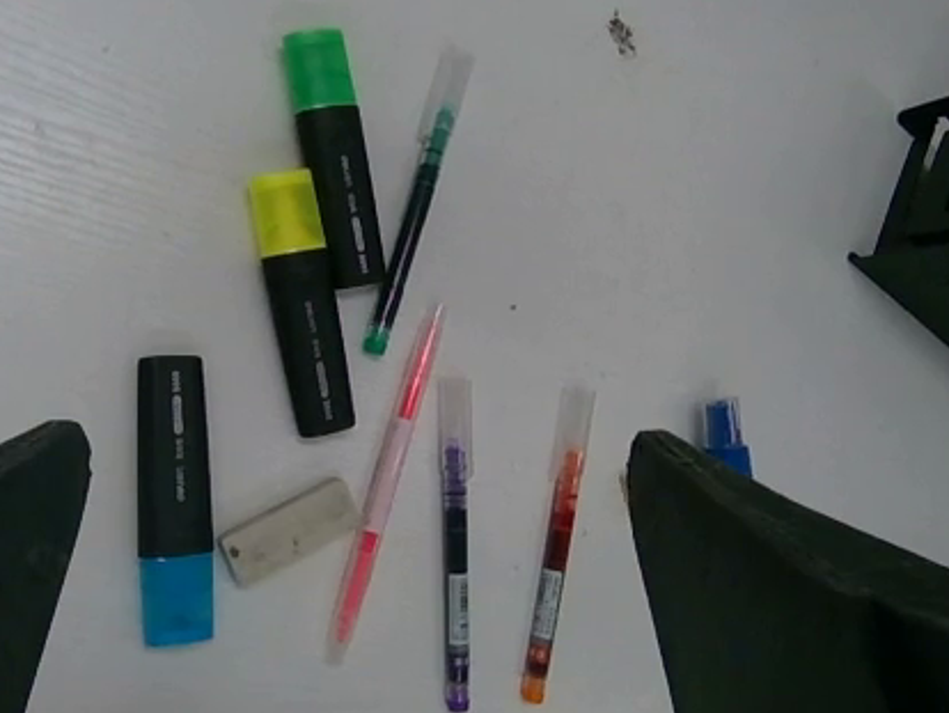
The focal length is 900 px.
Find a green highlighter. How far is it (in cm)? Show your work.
Pixel: (335, 157)
Edge pixels: (310, 28), (357, 288)
Apparent span = √((357 - 310)² + (288 - 28)²) = 264 px
Physical span ≈ 10.5 cm
Depth = focal length · physical span / apparent span = 900 · 10.5 / 264 = 35.8 cm
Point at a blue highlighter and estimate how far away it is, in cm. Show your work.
Pixel: (175, 494)
Edge pixels: (176, 356), (176, 645)
Apparent span = 645 - 356 = 289 px
Physical span ≈ 10.4 cm
Depth = focal length · physical span / apparent span = 900 · 10.4 / 289 = 32.4 cm
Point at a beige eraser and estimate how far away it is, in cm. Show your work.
Pixel: (287, 528)
Edge pixels: (228, 563), (353, 499)
Apparent span = √((353 - 228)² + (563 - 499)²) = 140 px
Physical span ≈ 5.4 cm
Depth = focal length · physical span / apparent span = 900 · 5.4 / 140 = 34.7 cm
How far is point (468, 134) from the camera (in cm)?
40.1
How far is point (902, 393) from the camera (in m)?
0.511
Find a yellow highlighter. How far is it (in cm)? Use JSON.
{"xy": [296, 299], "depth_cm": 34.8}
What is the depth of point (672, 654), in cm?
12.5
